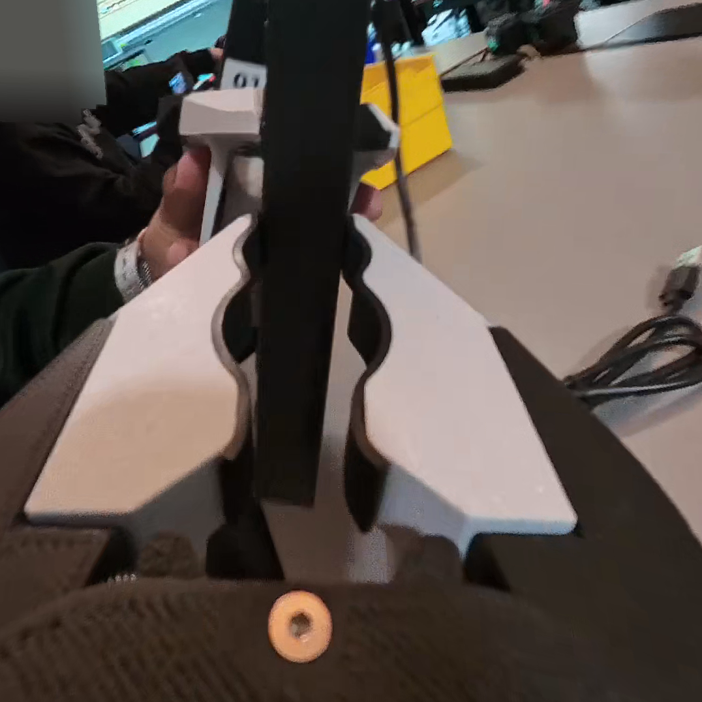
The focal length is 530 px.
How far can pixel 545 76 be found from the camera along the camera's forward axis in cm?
64.0

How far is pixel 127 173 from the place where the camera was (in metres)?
1.084

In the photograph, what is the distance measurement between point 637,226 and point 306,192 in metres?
0.285

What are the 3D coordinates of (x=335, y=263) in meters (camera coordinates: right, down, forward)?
(-0.004, -0.023, 0.131)

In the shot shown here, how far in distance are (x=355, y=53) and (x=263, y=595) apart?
0.097m

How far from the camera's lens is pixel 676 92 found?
1.489 feet

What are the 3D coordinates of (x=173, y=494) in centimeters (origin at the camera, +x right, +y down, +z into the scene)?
(-2.3, 1.7, 6.8)

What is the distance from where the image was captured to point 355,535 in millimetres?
248

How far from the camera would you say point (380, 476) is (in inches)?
2.96

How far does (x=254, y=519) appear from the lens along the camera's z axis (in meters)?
0.302

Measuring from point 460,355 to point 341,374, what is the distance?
252 millimetres

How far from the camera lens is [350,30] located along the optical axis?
0.320 feet

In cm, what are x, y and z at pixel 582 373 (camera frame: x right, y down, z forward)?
(10.3, 0.7, 25.3)

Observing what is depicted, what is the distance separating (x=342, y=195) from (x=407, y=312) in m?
0.040

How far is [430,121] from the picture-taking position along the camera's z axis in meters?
0.540

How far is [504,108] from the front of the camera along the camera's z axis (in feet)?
2.013
